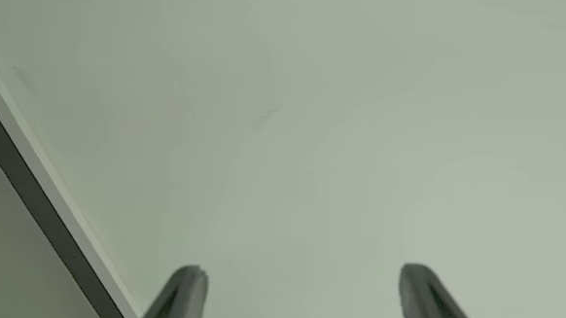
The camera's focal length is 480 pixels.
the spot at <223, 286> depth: 70 centimeters
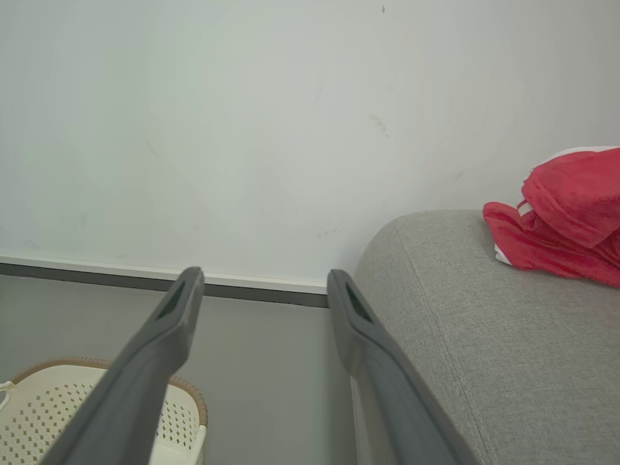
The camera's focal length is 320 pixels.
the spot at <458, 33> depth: 51 centimeters
